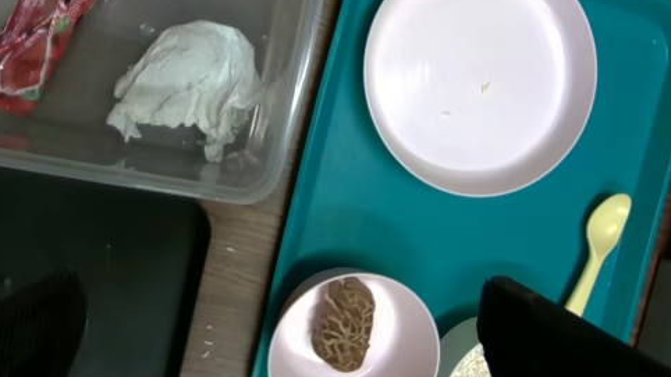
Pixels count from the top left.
To center the white bowl at (x=404, y=341) on the gripper's axis, what sideways and vertical motion is required, in millimeters? Leave out the unit. Positive means right and down.
=> [90, 214]
Is the gap between the fingertips and the red wrapper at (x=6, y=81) smaller than 490 mm?
=> Yes
How far ahead, along the approach direction, is the white bowl at (x=404, y=341) from the gripper fingers, in millimeters? Leave out the unit.
=> 162
The yellow spoon, left of the hand or right of it?
=> right
Looking at this photo, what's the depth of the yellow spoon, in millimeters? Leave out the unit.
=> 366
left or right of the gripper, the white plate at (x=482, y=64)?
=> right
Ignoring left-right and up-down, how far ahead of the fingers along the gripper's axis is the white plate at (x=482, y=64), in millimeters? Leave out the unit.
=> 272
